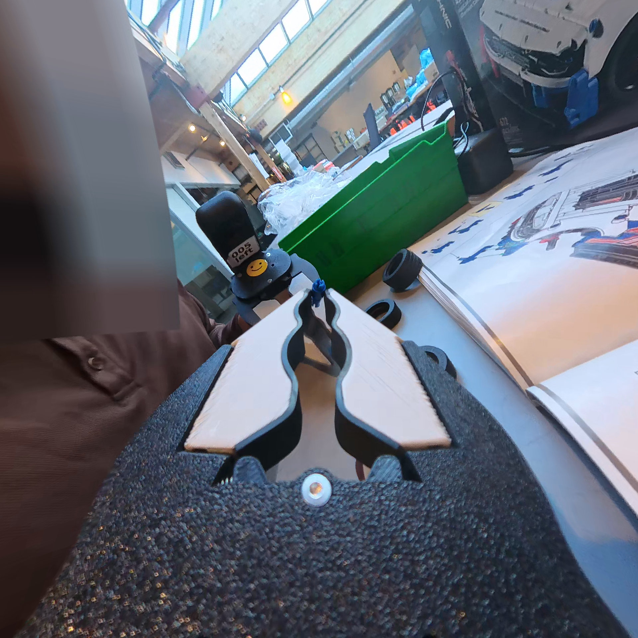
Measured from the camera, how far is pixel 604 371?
0.107 metres

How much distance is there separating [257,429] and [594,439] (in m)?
0.111

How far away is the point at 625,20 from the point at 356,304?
0.306 meters

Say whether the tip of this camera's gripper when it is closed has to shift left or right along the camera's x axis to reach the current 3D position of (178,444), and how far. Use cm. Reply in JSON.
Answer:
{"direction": "left", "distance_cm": 3.3}

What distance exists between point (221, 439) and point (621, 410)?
0.130m

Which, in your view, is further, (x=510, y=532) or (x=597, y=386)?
(x=597, y=386)

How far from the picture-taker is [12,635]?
150mm

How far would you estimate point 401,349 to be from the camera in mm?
94

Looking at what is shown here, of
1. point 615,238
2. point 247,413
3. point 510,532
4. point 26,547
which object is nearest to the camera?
point 510,532

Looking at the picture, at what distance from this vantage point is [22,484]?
0.169m

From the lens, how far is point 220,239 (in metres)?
0.257

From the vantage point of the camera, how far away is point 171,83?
13.642ft

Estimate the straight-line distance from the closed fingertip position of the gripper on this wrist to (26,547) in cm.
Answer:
23.1

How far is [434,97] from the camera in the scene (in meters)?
2.934

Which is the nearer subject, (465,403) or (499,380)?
(465,403)

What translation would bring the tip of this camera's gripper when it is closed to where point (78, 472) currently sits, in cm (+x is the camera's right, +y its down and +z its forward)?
(-17.2, 12.4, 4.0)

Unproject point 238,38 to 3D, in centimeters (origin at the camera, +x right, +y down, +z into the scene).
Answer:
(-122.1, -425.7, 405.6)

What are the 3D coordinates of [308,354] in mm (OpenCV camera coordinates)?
(-9, 31, 236)

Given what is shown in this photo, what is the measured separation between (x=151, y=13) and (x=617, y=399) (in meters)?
6.750

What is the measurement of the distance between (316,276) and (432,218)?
20.4 centimetres

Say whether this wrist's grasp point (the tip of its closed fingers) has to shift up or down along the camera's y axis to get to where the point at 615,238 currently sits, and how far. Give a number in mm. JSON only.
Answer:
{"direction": "up", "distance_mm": 26}

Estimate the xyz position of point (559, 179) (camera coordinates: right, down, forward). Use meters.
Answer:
(0.202, -0.117, 0.225)

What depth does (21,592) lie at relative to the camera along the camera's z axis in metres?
0.155

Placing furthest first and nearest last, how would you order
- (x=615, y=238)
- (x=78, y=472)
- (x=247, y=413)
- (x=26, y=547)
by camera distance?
(x=78, y=472), (x=26, y=547), (x=615, y=238), (x=247, y=413)

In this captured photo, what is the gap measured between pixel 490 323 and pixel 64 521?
296mm

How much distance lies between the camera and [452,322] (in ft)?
0.714

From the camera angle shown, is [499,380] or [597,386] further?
[499,380]
